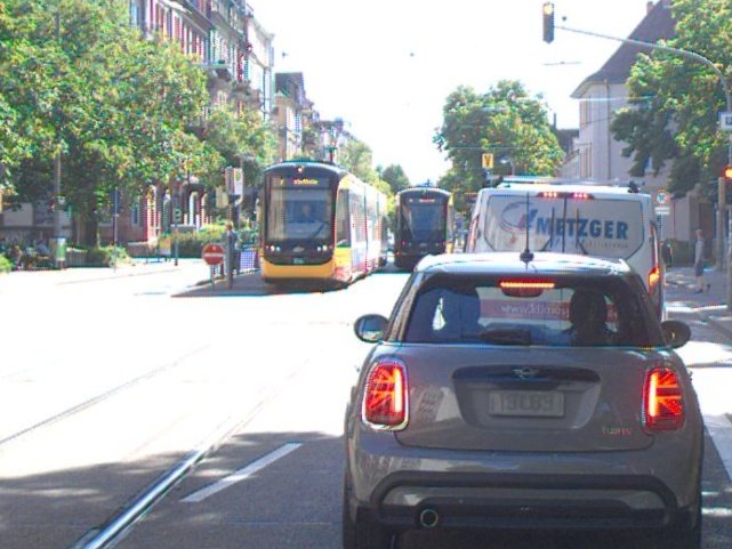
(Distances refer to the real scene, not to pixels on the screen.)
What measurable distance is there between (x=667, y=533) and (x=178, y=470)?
4.63 metres

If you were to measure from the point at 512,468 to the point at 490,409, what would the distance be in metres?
0.33

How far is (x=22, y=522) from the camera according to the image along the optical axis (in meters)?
10.3

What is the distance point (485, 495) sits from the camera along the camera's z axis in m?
8.21

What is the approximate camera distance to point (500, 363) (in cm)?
836

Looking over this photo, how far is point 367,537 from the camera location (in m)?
8.60

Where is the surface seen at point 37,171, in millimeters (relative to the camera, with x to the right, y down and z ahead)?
(-13538, -4082, 78243)

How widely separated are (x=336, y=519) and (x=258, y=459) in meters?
2.56

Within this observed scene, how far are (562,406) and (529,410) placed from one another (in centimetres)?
15

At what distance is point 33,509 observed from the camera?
10660 millimetres

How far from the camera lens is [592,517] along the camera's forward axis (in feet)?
26.9

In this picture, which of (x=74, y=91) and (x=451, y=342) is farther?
(x=74, y=91)

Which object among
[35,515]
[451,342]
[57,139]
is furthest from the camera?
[57,139]

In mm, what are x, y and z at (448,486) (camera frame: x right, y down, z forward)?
(369, 902, 8223)

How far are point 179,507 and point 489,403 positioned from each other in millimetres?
2875

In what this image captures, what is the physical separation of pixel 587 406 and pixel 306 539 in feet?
6.28

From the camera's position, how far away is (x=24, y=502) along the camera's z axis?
11.0 m

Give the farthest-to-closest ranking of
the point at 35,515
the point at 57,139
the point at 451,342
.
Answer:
the point at 57,139 → the point at 35,515 → the point at 451,342

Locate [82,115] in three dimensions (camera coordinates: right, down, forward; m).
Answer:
(-11.02, -5.94, 73.73)

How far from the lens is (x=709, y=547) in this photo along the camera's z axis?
859 centimetres

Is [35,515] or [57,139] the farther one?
[57,139]

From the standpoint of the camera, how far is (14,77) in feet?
223
